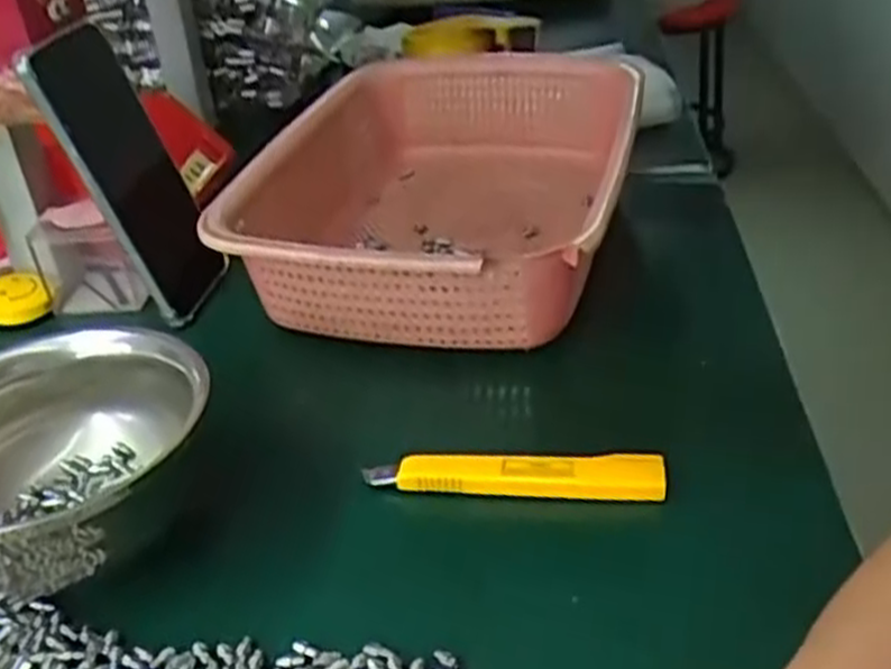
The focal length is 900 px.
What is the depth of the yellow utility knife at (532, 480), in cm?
38.8
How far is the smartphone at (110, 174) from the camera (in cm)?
51.2
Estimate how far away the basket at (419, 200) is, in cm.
56.6
